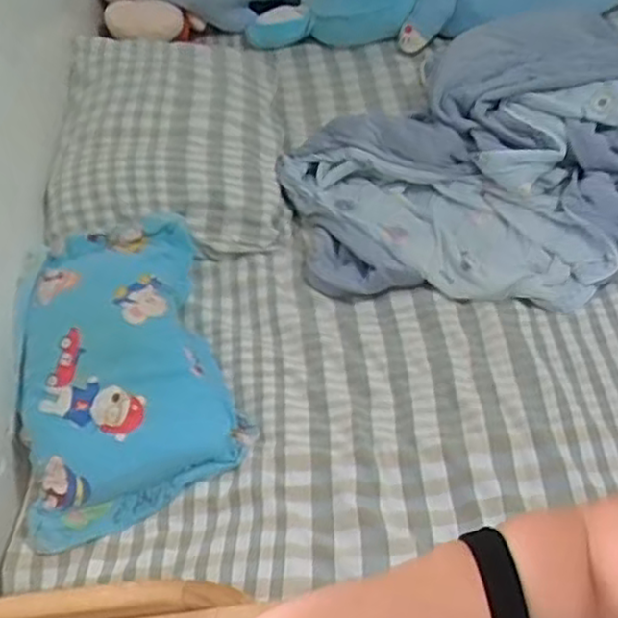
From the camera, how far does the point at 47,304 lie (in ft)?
3.532

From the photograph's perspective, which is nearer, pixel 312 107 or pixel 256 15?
pixel 312 107

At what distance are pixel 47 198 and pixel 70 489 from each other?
58.7 centimetres

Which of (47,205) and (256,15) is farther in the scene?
(256,15)

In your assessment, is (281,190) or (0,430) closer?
(0,430)

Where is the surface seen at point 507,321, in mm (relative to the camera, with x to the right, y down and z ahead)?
(299, 19, 1080)

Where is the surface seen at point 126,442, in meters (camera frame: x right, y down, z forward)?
(-0.229, 0.169, 0.928)

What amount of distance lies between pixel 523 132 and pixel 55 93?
879 mm

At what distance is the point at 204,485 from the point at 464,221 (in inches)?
24.35

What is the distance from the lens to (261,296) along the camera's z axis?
46.17 inches

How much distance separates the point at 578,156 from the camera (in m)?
1.236

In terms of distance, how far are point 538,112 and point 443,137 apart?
0.555 feet

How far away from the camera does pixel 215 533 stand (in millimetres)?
883

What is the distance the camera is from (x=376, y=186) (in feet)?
4.370

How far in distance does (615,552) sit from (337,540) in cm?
54.9

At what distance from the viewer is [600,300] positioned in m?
1.091

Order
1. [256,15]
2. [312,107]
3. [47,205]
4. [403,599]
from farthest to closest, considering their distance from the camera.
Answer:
1. [256,15]
2. [312,107]
3. [47,205]
4. [403,599]

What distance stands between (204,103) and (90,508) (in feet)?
2.657

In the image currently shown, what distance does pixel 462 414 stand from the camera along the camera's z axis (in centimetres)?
97.8

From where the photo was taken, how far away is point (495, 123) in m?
1.293

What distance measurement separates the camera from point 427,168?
132.7 centimetres

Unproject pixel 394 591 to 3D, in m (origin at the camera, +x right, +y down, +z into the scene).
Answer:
(0.045, 0.150, 0.374)

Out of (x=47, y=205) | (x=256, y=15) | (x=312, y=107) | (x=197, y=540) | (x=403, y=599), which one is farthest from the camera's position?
(x=256, y=15)
